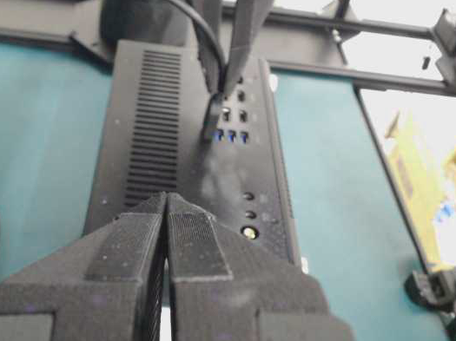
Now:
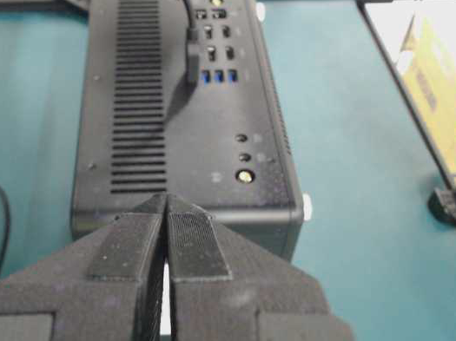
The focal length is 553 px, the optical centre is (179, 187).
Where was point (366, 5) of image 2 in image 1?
[361, 91]
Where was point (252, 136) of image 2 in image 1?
[258, 196]
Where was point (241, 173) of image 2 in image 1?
[246, 230]
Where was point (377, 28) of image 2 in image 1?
[370, 113]
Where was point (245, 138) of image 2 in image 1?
[252, 197]
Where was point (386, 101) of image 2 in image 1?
[374, 182]
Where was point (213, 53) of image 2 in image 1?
[227, 114]
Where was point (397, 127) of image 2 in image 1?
[381, 209]
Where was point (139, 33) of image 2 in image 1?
[160, 86]
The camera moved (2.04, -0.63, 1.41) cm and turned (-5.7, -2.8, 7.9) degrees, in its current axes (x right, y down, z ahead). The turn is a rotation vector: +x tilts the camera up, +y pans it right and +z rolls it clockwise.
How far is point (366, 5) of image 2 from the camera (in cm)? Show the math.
In image 1: (361, 91)
Lens distortion: small
With the camera's turn undone = (361, 91) rotated by (5.7, 2.8, -7.9) degrees = (377, 4)
Parallax in x = 377 - 366 = 11 px
Pixels from centre = 377 - 179 = 198 px
Depth = (focal length × move right - pixels from centre × move ahead) / parallax = (553 × 2.04 - 198 × 1.41) / 11 = (1128.12 - 279.18) / 11 = 848.94 / 11 = 77.2 cm
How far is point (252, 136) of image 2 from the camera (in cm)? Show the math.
In image 1: (258, 196)
Lens distortion: small
With the camera's turn undone = (258, 196) rotated by (5.7, 2.8, -7.9) degrees = (283, 128)
Parallax in x = 283 - 252 = 31 px
Pixels from centre = 283 - 179 = 104 px
Depth = (focal length × move right - pixels from centre × move ahead) / parallax = (553 × 2.04 - 104 × 1.41) / 31 = (1128.12 - 146.64) / 31 = 981.48 / 31 = 31.7 cm
